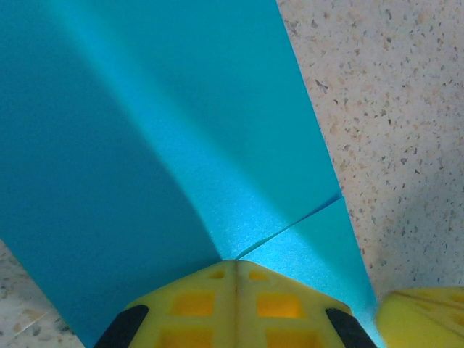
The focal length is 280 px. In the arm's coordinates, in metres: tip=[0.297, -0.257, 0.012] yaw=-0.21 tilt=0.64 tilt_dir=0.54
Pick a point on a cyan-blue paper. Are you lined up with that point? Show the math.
Cyan-blue paper: pixel (163, 146)
Spot straight below the gripper: (234, 276)
Offset right in the image ≈ -0.022 m
Offset up in the image ≈ 0.042 m
Image right, in the arm's axes = (cos(yaw), sin(yaw)) = (cos(-0.21), sin(-0.21)) = (0.978, -0.208)
Image up, in the arm's axes = (-sin(yaw), cos(yaw)) = (0.208, 0.978)
Move = offset right × image right + offset up × image up = -0.022 × (0.978, -0.208) + 0.042 × (0.208, 0.978) = (-0.013, 0.046) m
Goal = tip + move = (0.297, -0.257) + (-0.013, 0.046) = (0.284, -0.211) m
Distance to move = √((-0.013)² + 0.046²) = 0.048 m
Lined up (within 0.02 m)? 0.048 ≥ 0.02, so no
